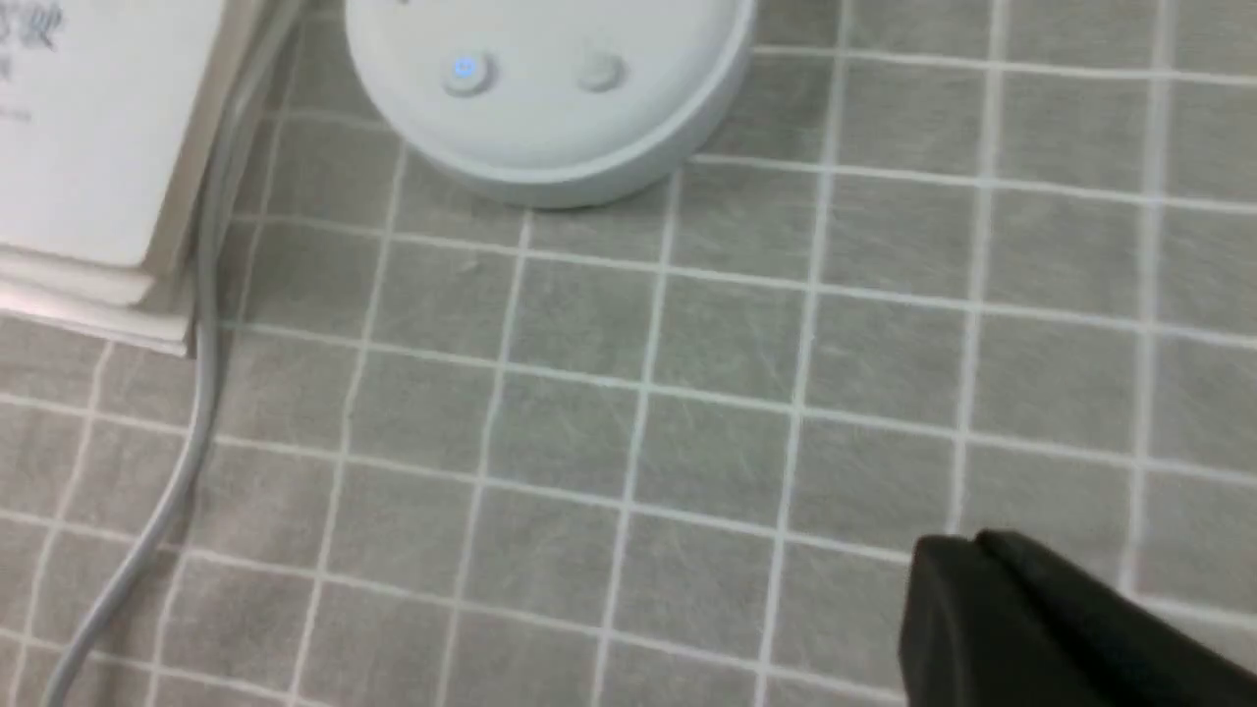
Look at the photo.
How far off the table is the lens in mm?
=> about 277 millimeters
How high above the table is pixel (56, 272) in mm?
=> about 27 millimeters
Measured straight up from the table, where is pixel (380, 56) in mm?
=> about 27 millimeters
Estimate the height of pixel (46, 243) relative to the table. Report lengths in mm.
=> about 36 millimeters
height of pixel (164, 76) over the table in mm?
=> about 35 millimeters
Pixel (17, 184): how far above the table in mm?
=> about 35 millimeters
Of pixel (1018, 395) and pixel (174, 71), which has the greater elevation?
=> pixel (174, 71)
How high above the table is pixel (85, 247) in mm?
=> about 36 millimeters
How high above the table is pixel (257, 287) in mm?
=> about 0 millimeters
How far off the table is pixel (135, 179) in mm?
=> about 36 millimeters
